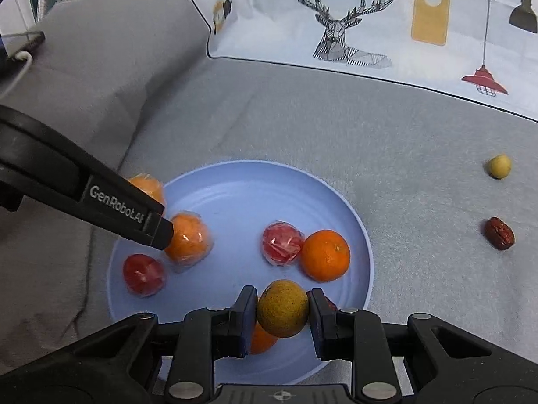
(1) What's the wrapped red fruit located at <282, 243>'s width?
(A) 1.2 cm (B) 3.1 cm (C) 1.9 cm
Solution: B
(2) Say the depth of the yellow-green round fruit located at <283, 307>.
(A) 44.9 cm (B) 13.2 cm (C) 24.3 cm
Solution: B
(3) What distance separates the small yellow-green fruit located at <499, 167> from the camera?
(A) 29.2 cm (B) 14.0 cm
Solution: A
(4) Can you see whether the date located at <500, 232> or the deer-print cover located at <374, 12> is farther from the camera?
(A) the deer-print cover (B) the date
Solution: A
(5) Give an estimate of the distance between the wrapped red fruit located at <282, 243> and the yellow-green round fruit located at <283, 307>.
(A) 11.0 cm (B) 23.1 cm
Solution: A
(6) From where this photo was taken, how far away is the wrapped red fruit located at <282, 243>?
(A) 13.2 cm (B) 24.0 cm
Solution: B
